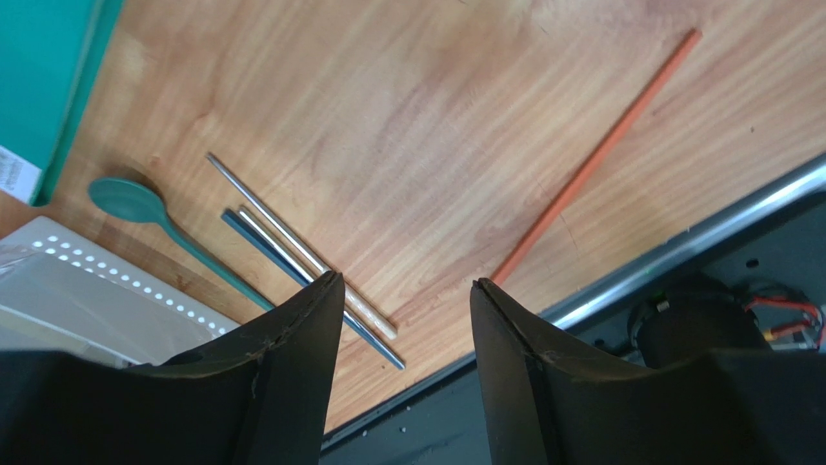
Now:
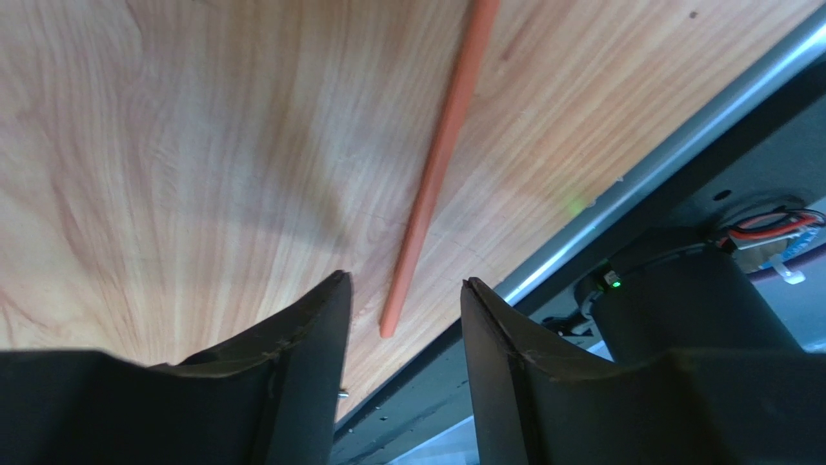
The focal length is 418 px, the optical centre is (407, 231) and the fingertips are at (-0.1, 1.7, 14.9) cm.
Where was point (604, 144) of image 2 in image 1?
[686, 194]
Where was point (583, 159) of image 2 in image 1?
[669, 201]
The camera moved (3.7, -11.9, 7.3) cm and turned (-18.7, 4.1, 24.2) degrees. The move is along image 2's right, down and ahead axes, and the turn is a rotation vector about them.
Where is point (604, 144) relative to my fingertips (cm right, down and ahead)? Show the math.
In image 1: (686, 194)
Lens distortion: small
Corrected for the turn = (686, 194) rotated by (18.7, -4.1, -24.2) degrees = (606, -64)
Parallax in y = -64 - 144 = -208 px
Pixels from centre = -64 - 231 = -295 px
Depth = (focal length * move down - pixels from centre * move ahead) / parallax = (418 * (-11.9) - (-295) * 7.3) / (-208) = (-4974.2 - (-2153.5)) / (-208) = -2820.7 / (-208) = 13.6 cm
Right of the camera = (x - centre x) * depth / focal length = (604 - 407) * 13.6 / 418 = 6.4 cm
Down from the camera = (y - centre y) * depth / focal length = (144 - 231) * 13.6 / 418 = -2.8 cm
From the fingertips = (right, down, depth) - fingertips = (6.4, -2.8, 13.6) - (-0.1, 1.7, 14.9) = (6.5, -4.5, -1.3) cm
Between the fingers? no
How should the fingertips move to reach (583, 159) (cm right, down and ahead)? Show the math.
In image 1: (669, 201)
Lens distortion: small
Corrected for the turn = (669, 201) rotated by (18.7, -4.1, -24.2) degrees = (591, -49)
Parallax in y = -49 - 159 = -208 px
Pixels from centre = -49 - 231 = -280 px
Depth = (focal length * move down - pixels from centre * move ahead) / parallax = (418 * (-11.9) - (-280) * 7.3) / (-208) = (-4974.2 - (-2044)) / (-208) = -2930.2 / (-208) = 14.1 cm
Right of the camera = (x - centre x) * depth / focal length = (583 - 407) * 14.1 / 418 = 5.9 cm
Down from the camera = (y - centre y) * depth / focal length = (159 - 231) * 14.1 / 418 = -2.4 cm
From the fingertips = (right, down, depth) - fingertips = (5.9, -2.4, 14.1) - (-0.1, 1.7, 14.9) = (6.0, -4.1, -0.8) cm
Between the fingers? no
